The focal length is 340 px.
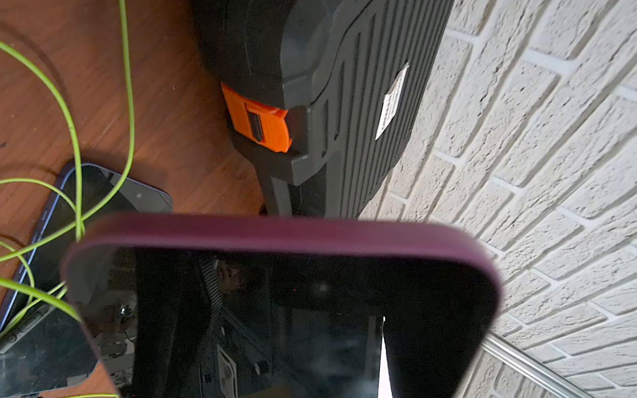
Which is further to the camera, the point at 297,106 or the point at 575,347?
the point at 575,347

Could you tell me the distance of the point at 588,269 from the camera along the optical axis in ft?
1.810

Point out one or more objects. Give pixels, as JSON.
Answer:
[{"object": "purple-cased phone", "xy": [278, 354]}]

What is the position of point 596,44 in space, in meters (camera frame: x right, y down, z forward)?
(0.272, -0.138, 0.389)

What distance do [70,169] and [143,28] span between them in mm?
79

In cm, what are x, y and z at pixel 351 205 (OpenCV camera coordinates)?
(4.0, 1.1, 43.9)

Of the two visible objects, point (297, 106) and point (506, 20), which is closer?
point (297, 106)

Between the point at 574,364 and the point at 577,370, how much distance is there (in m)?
0.020

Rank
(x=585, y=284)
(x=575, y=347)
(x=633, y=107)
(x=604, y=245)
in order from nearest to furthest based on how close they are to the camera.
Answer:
(x=633, y=107) → (x=604, y=245) → (x=585, y=284) → (x=575, y=347)

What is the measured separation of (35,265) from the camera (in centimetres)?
16.2

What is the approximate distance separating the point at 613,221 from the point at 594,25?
0.797 ft

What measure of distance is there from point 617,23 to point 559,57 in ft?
0.158

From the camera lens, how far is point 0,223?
0.480ft

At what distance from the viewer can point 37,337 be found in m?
0.177

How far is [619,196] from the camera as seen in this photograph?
0.460m

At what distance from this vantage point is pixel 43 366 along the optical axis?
18.8 centimetres

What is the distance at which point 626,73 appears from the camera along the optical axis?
389mm

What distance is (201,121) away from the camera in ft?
0.806
